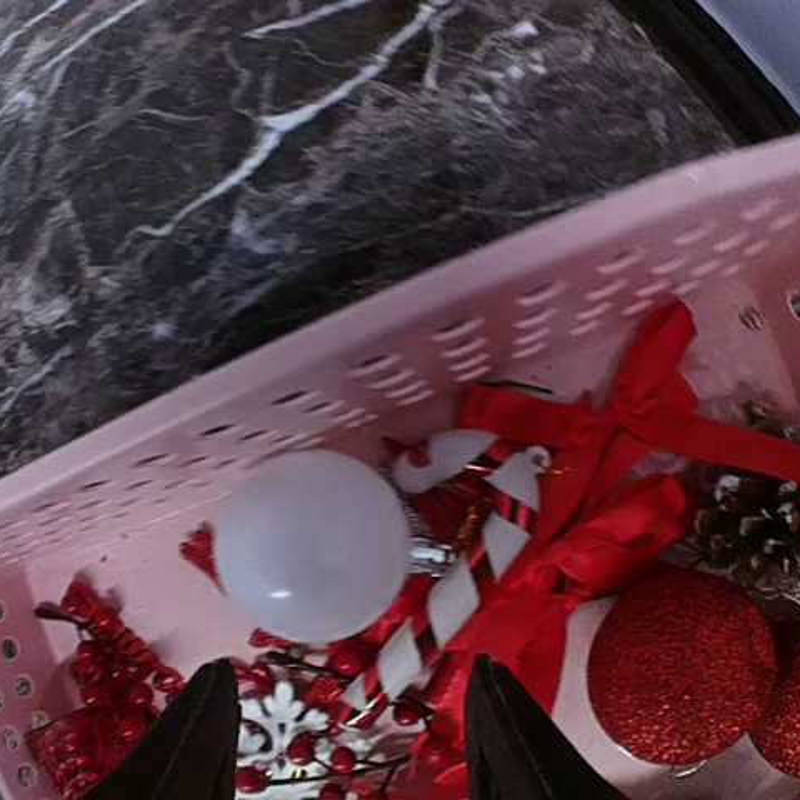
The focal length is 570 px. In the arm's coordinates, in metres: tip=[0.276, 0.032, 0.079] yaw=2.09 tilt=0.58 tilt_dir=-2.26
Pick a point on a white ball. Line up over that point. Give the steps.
White ball: pixel (310, 534)
Spot straight below the gripper: (395, 618)
Error right in the picture ≈ -0.016 m
Error up in the picture ≈ 0.025 m
Picture right, in the arm's axes = (cos(yaw), sin(yaw)) = (cos(2.09), sin(2.09)) = (-0.496, 0.868)
Picture up, in the arm's axes = (-sin(yaw), cos(yaw)) = (-0.868, -0.496)
Move = error right · picture right + error up · picture up = -0.016 · (-0.496, 0.868) + 0.025 · (-0.868, -0.496) = (-0.014, -0.026) m
Target = tip + move = (0.276, 0.032) + (-0.014, -0.026) = (0.262, 0.006) m
Distance to move = √((-0.014)² + (-0.026)²) = 0.030 m
Lined up already (within 0.02 m)? 0.030 ≥ 0.02, so no
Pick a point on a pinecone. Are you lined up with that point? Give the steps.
Pinecone: pixel (774, 534)
Spot straight below the gripper: (395, 618)
Error right in the picture ≈ 0.094 m
Error up in the picture ≈ 0.021 m
Picture right, in the arm's axes = (cos(yaw), sin(yaw)) = (cos(2.09), sin(2.09)) = (-0.496, 0.868)
Picture up, in the arm's axes = (-sin(yaw), cos(yaw)) = (-0.868, -0.496)
Move = error right · picture right + error up · picture up = 0.094 · (-0.496, 0.868) + 0.021 · (-0.868, -0.496) = (-0.065, 0.071) m
Target = tip + move = (0.276, 0.032) + (-0.065, 0.071) = (0.211, 0.103) m
Distance to move = √((-0.065)² + 0.071²) = 0.096 m
Lined up (within 0.02 m)? 0.096 ≥ 0.02, so no
